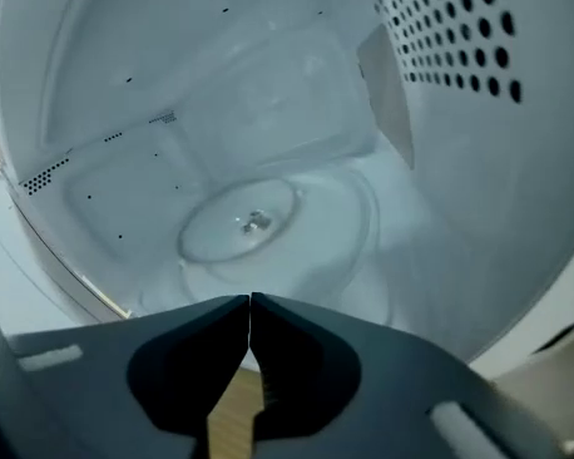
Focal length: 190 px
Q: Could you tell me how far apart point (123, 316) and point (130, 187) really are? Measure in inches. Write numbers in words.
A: Seven inches.
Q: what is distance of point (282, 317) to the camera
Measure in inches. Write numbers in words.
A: Three inches.
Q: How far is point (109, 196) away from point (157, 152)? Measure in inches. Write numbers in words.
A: Four inches.
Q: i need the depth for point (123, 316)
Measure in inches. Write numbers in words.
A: Six inches.
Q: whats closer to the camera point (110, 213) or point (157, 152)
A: Point (110, 213).
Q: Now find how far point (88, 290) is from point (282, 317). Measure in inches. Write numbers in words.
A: Eight inches.
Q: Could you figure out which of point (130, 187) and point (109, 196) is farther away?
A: Point (130, 187).
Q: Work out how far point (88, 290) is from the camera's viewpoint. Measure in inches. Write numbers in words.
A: Five inches.
